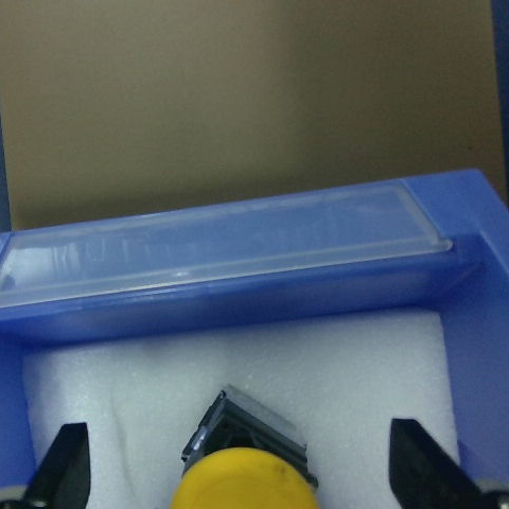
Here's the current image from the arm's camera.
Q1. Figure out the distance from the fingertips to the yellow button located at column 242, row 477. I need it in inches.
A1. 1.6 in

